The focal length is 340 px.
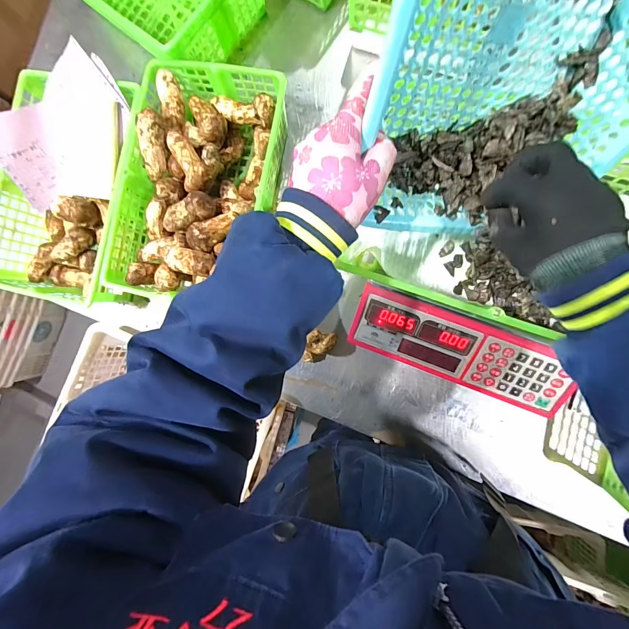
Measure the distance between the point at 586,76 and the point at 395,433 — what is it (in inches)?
18.50

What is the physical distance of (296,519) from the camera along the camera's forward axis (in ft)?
0.711

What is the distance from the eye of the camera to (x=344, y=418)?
1.791 ft

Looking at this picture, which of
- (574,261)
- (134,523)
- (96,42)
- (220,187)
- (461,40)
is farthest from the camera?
(96,42)

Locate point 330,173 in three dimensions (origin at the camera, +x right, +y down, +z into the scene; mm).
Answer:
(12, -101, 247)

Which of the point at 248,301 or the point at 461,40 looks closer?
the point at 248,301

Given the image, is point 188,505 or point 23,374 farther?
point 23,374

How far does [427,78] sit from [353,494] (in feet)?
1.255

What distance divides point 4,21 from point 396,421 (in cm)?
187.1

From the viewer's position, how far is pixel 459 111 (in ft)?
1.046

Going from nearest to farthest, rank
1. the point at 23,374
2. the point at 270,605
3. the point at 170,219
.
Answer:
the point at 270,605, the point at 170,219, the point at 23,374

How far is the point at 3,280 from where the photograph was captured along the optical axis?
57.2cm

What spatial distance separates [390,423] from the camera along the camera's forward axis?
54.0cm

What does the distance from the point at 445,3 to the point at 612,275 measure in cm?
22.7

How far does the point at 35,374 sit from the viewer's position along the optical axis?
1.476 meters

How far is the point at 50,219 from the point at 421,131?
24.53 inches

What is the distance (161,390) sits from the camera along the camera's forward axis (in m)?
0.239

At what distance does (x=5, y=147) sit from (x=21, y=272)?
20.3 centimetres

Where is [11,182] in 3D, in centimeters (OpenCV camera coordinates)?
(-49.0, -21.4, 55.4)

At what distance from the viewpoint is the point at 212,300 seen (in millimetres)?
230

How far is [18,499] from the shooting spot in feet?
0.606

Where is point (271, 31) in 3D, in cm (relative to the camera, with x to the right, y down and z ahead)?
(-7.5, -49.3, 59.6)

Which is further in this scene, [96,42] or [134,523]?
[96,42]
